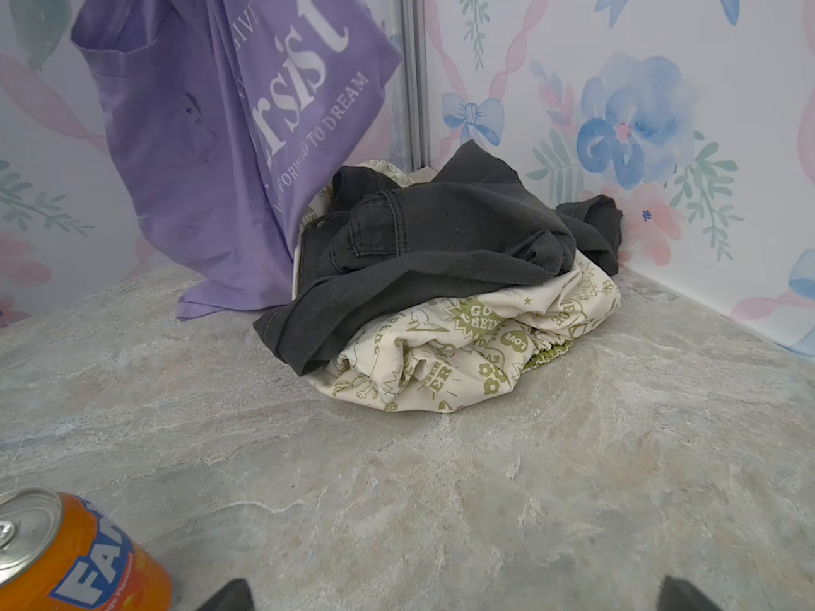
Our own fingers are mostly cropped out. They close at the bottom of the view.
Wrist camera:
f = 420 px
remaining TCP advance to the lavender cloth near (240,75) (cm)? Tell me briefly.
Still 37.2 cm.
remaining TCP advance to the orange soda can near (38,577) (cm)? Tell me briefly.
Still 7.7 cm.
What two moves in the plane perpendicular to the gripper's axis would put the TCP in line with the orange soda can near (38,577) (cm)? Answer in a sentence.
It's 19.9 cm to the left and 9.1 cm down in the gripper's frame.
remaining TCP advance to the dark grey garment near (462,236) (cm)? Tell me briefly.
Still 35.3 cm.
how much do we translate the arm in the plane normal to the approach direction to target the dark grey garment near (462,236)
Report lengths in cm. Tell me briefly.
I'd say 0.8 cm to the right and 0.3 cm up.
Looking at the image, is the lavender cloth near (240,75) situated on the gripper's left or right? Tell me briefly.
Easy: left.
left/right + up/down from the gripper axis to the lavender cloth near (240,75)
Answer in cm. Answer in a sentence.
Move the gripper 18.4 cm to the left and 12.8 cm up.
